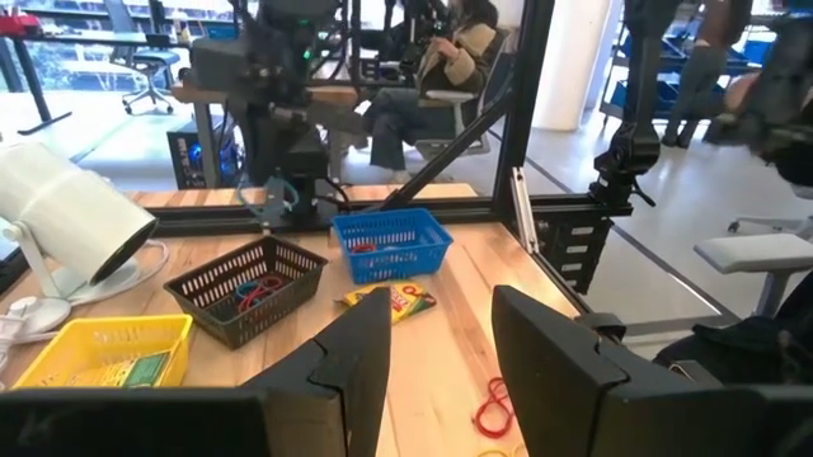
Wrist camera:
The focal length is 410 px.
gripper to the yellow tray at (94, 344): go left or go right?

left

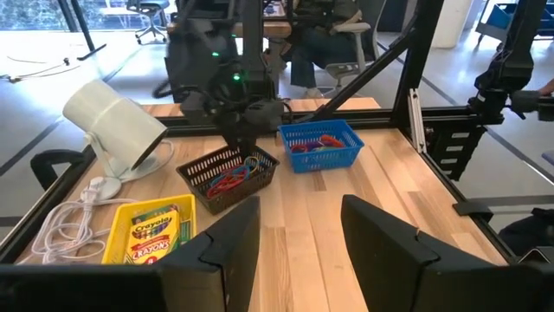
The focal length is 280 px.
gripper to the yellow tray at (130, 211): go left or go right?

left

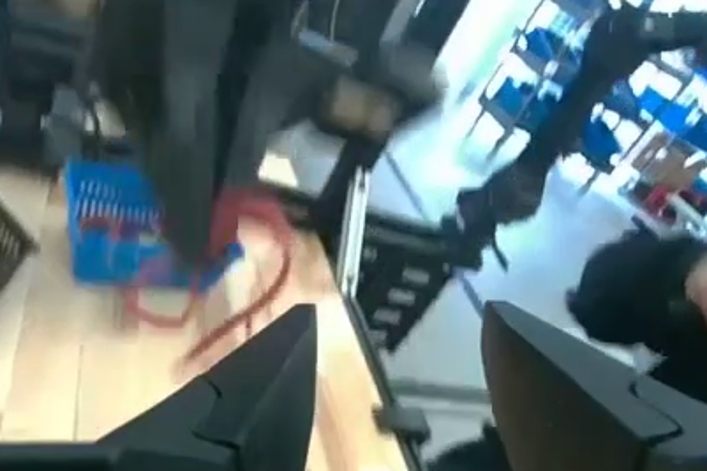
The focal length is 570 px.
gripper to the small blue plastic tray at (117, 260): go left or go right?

left

